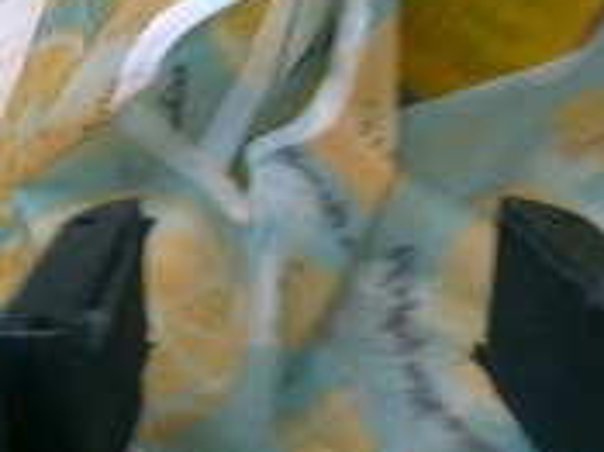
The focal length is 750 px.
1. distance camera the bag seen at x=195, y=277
around 12.3cm
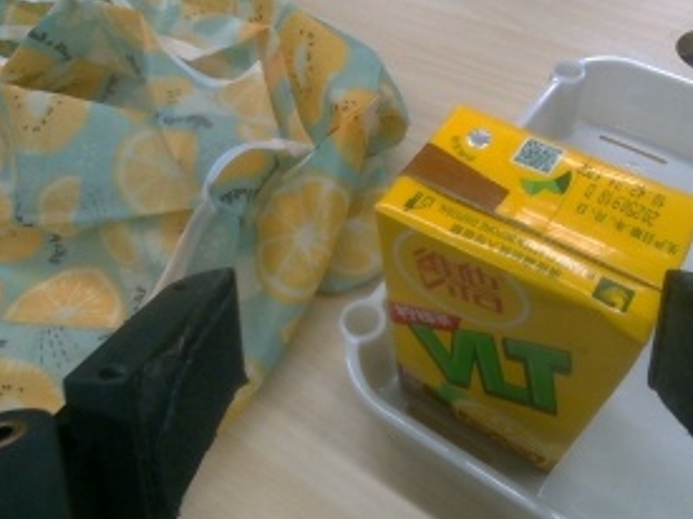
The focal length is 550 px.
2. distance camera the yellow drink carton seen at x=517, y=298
around 11.6cm
